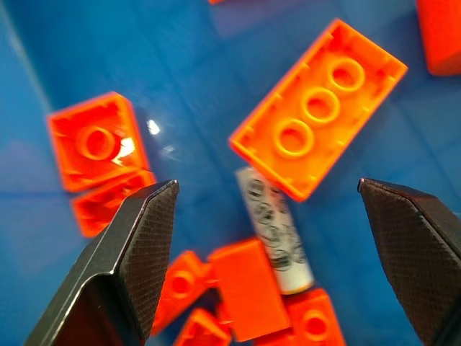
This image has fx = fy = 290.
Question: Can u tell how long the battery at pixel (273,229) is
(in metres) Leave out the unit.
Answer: 0.052

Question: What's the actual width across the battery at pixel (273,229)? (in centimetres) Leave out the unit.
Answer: 1.5

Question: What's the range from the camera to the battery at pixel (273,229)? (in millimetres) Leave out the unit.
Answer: 111

